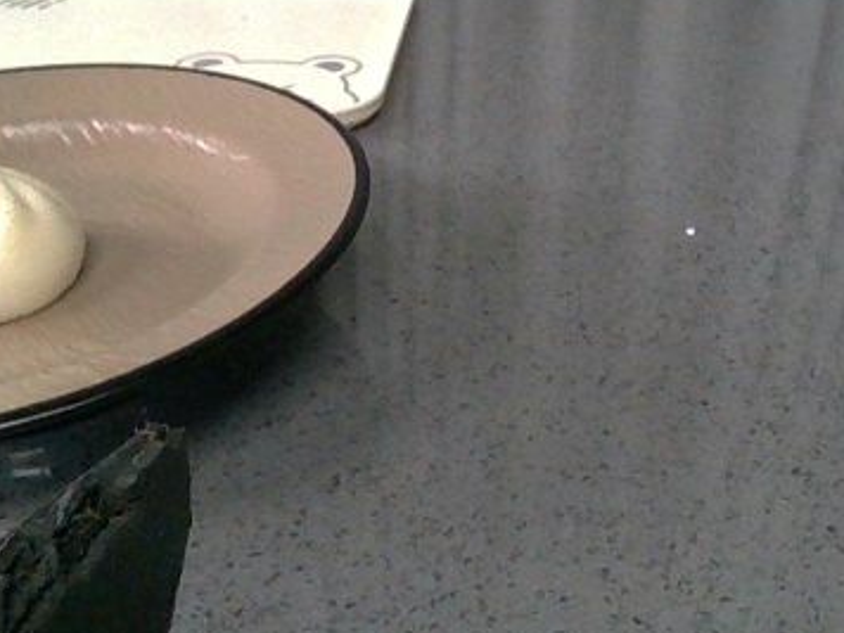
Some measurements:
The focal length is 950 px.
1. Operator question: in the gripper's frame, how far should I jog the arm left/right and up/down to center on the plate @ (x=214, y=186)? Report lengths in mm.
100 mm left, 81 mm down
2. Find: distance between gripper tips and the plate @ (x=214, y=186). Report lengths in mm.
260 mm
